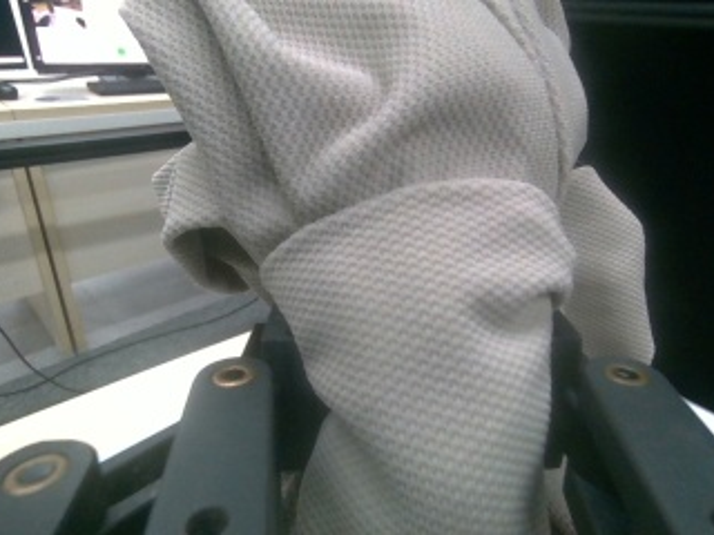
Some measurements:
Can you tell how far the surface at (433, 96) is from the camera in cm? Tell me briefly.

Seen from the camera, the surface at (433, 96) lies at a depth of 7.0 cm.

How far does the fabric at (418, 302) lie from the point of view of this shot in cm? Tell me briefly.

The fabric at (418, 302) has a depth from the camera of 6.7 cm.

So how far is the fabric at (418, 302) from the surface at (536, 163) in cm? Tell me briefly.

The straight-line distance between the fabric at (418, 302) and the surface at (536, 163) is 3.3 cm.

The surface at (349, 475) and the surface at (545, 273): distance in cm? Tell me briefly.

The surface at (545, 273) lies at a distance from the surface at (349, 475) of about 4.2 cm.

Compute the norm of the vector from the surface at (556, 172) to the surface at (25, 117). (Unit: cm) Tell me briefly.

The 3D distance between the surface at (556, 172) and the surface at (25, 117) comes to 138.0 cm.

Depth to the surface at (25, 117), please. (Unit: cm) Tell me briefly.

The surface at (25, 117) is at a depth of 113.6 cm.

